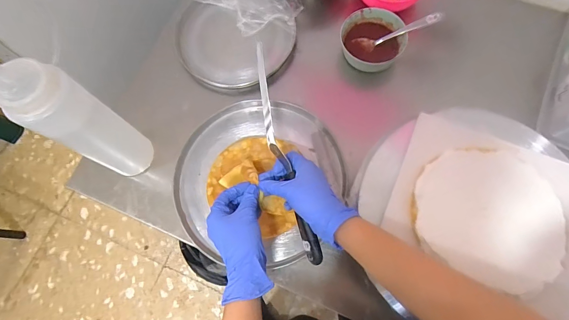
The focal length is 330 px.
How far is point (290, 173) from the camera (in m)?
0.43
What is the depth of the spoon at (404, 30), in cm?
59.5
